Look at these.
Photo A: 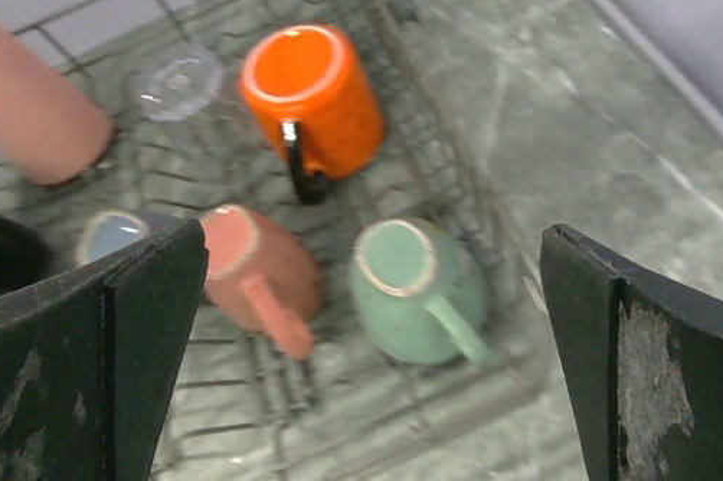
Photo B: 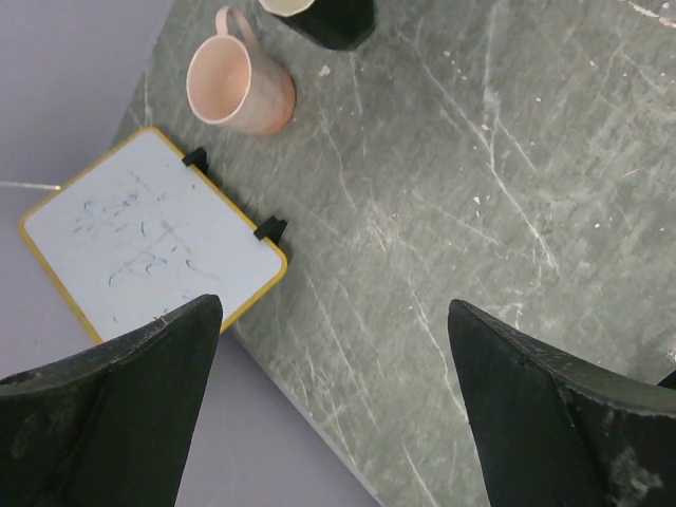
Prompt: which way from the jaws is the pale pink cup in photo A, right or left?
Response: Left

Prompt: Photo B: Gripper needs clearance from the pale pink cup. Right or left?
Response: Right

